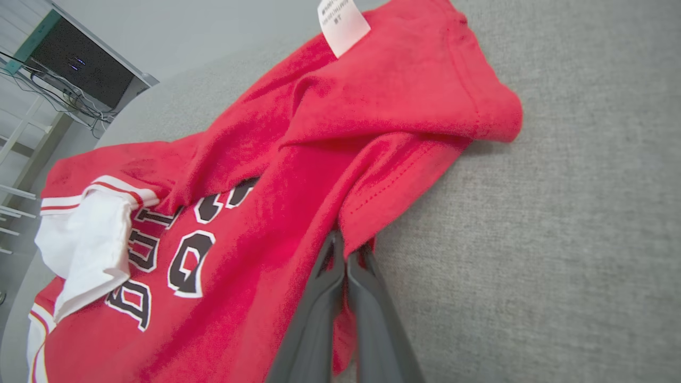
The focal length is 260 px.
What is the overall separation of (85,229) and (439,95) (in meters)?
0.256

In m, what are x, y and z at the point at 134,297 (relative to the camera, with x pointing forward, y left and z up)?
(0.178, 0.143, -0.060)

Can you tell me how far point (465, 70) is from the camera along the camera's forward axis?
4.88 inches

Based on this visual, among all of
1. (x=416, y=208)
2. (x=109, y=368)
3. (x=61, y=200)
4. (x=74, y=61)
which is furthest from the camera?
(x=74, y=61)

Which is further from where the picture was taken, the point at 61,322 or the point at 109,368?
the point at 61,322

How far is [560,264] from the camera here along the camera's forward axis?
92mm

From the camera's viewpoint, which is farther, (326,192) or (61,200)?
(61,200)

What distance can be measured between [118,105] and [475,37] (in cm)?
215.1

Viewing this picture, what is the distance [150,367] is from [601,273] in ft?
0.682

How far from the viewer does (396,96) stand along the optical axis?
4.61 inches

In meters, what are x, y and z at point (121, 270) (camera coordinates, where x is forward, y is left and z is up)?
(0.169, 0.144, -0.039)

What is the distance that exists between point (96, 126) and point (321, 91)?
7.244 ft

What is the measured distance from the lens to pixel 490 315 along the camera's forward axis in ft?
0.306

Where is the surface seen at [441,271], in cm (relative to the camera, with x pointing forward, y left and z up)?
(10.4, -4.1, -2.4)

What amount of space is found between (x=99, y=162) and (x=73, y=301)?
12.3cm

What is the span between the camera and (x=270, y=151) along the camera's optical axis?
0.524ft

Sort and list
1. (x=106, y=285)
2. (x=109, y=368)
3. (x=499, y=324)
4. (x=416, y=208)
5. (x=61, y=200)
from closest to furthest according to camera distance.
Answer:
(x=499, y=324)
(x=416, y=208)
(x=109, y=368)
(x=106, y=285)
(x=61, y=200)

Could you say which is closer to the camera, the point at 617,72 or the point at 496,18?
the point at 617,72

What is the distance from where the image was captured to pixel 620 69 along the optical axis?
0.110 metres

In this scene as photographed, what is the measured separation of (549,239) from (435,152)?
55mm

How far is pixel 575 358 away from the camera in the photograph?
8.0cm

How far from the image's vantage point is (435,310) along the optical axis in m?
0.099

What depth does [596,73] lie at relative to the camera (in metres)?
0.114
